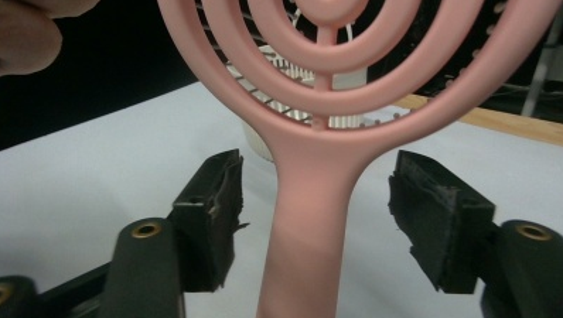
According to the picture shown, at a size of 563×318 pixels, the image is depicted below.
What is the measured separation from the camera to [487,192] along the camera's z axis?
0.881 feet

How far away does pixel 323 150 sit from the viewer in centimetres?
7.7

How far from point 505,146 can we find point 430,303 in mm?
222

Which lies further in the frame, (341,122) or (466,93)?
(341,122)

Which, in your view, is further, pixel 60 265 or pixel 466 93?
pixel 60 265

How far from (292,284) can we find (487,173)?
0.28 metres

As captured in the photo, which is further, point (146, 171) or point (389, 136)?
point (146, 171)

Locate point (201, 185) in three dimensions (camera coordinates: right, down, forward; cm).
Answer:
(-2.0, 0.7, 7.8)

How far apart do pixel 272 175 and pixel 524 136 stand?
1.032 ft

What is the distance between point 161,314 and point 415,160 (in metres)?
0.07

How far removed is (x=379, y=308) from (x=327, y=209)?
14.9 cm

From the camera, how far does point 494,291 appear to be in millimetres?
64

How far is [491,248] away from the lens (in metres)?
0.07

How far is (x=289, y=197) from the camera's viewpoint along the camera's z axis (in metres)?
0.08

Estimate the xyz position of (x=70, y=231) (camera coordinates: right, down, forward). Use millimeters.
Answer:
(-200, 68, 293)

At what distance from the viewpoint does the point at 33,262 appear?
0.870ft

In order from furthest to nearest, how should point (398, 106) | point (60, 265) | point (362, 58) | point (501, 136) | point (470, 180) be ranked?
point (398, 106) → point (501, 136) → point (470, 180) → point (60, 265) → point (362, 58)

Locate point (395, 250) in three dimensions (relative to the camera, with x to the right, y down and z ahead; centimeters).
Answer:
(8.6, 6.9, 22.9)

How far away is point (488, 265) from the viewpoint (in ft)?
0.21

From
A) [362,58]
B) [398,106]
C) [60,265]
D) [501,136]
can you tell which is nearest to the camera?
[362,58]

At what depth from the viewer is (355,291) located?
205 mm

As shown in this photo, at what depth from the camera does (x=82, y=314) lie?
0.06m

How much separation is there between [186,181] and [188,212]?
0.28m
